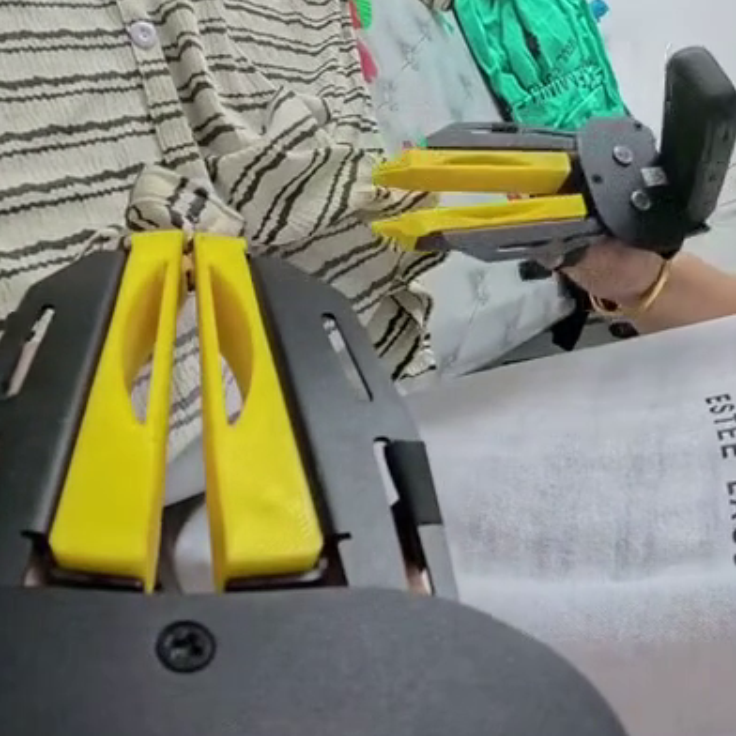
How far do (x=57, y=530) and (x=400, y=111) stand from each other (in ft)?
1.995

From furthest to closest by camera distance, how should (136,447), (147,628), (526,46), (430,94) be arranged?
(526,46) → (430,94) → (136,447) → (147,628)

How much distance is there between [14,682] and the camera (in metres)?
0.043

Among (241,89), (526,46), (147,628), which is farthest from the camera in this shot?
(526,46)

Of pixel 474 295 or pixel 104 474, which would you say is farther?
pixel 474 295

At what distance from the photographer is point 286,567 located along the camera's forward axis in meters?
0.071

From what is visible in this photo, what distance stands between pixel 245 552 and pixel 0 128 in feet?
0.845

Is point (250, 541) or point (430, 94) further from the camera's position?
point (430, 94)

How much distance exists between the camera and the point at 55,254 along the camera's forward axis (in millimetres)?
225

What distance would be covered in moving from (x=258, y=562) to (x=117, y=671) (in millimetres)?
24

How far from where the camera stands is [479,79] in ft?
2.844

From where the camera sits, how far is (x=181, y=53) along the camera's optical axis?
296 mm

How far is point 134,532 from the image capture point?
0.066m

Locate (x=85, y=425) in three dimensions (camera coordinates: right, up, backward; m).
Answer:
(-0.042, -0.010, -0.073)

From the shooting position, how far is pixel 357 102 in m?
0.482

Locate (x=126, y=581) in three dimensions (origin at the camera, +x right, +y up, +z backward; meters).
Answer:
(-0.030, -0.030, -0.064)

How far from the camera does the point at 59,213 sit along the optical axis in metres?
0.228

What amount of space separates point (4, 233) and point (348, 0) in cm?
48.2

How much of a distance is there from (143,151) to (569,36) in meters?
1.048

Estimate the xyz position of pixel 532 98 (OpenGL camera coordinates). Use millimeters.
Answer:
(348, 493, -942)

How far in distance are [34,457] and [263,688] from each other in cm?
4.5

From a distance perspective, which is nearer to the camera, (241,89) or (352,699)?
(352,699)

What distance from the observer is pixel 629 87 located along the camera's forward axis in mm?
1830
